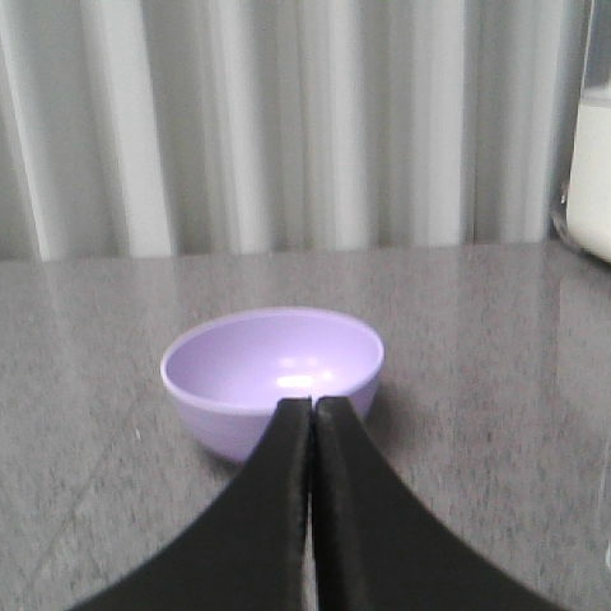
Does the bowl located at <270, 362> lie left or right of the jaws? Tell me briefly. Left, judging by the image.
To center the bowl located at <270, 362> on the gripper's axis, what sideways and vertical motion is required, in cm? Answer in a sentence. Shift 2.7 cm to the left and 13.3 cm down.
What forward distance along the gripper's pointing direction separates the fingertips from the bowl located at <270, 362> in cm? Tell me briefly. Something like 28.2 cm.
